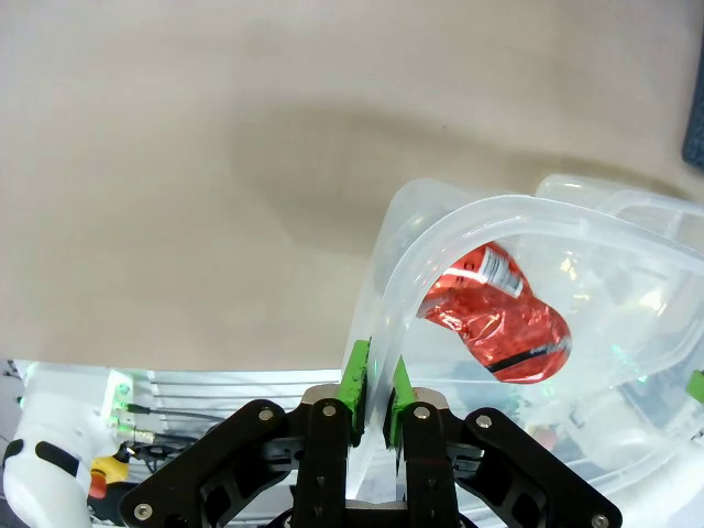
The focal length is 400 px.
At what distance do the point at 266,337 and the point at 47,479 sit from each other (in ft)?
1.020

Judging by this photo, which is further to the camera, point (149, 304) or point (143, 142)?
point (149, 304)

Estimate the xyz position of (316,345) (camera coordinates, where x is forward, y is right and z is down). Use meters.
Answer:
(0.368, -0.033, 0.071)

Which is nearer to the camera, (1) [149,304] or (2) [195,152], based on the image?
(2) [195,152]

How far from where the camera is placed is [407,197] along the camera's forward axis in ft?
1.007

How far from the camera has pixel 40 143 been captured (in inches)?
8.57

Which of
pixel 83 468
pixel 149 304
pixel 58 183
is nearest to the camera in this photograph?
pixel 58 183

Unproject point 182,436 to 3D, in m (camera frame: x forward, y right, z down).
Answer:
(0.571, -0.277, 0.271)

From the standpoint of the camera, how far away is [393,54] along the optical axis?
0.812ft

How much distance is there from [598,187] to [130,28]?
1.389ft

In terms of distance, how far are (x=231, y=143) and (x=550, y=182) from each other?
0.273m

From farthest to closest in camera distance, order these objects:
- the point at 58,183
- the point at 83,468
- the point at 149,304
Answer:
the point at 83,468 > the point at 149,304 > the point at 58,183

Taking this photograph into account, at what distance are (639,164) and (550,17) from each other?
0.651 ft

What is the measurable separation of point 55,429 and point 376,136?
477 millimetres

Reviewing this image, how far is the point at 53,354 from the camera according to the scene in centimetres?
31.0

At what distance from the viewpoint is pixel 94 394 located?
1.420ft

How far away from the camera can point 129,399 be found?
49.9cm

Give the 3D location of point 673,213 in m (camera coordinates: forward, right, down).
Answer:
(0.383, 0.406, -0.071)

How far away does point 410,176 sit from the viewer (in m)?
0.299

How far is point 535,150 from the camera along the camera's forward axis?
30.9 cm

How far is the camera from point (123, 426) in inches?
18.68

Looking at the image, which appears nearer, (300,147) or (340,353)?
(300,147)

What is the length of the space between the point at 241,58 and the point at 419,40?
12.3 cm
